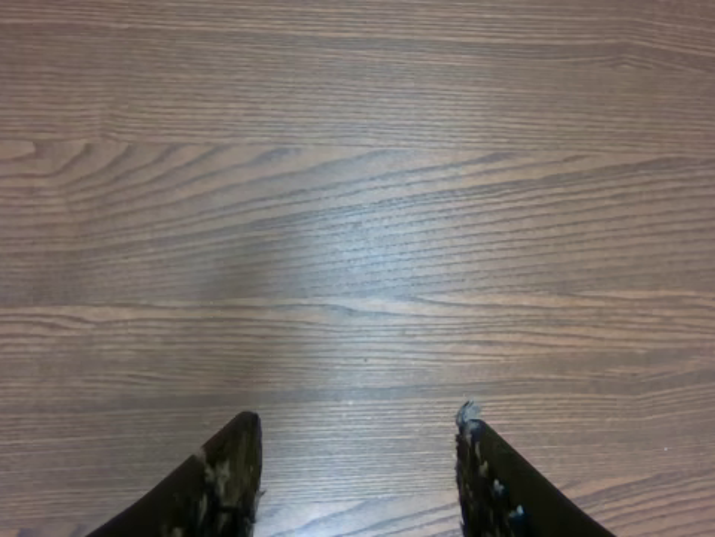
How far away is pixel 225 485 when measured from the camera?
0.238 ft

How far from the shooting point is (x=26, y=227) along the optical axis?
0.361 metres

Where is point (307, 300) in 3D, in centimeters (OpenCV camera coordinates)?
(-3.9, 2.5, 38.6)

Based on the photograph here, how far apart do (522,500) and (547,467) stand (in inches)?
15.73

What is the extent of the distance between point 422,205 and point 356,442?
199 millimetres

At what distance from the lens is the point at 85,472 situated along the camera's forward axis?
0.362m

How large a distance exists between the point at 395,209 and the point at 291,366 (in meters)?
0.151

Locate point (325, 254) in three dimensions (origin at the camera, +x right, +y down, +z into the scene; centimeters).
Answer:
(-2.5, -1.1, 38.8)

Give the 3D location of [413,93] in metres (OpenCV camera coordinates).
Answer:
(0.047, -0.145, 0.400)

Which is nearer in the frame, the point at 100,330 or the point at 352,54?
the point at 100,330

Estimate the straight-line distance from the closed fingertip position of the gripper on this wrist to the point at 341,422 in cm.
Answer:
30.5

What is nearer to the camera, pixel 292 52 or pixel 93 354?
pixel 93 354

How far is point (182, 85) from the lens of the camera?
377 millimetres

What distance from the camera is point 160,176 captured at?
374 millimetres

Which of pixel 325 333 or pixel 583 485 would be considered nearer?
pixel 325 333

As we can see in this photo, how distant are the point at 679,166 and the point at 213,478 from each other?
494 mm

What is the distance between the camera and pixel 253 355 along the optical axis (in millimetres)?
379

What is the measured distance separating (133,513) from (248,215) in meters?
0.335

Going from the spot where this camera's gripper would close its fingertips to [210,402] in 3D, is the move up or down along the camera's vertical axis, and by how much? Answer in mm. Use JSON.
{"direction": "down", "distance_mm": 69}

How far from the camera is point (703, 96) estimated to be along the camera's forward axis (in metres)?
0.435

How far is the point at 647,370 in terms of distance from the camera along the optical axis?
16.60 inches

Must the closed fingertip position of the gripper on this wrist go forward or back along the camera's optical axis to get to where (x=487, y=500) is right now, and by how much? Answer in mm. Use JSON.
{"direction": "back", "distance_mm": 20}

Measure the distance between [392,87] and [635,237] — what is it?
0.251 meters

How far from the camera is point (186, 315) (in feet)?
1.225

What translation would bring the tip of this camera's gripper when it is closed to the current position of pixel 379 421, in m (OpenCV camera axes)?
(0.017, 0.090, 0.296)
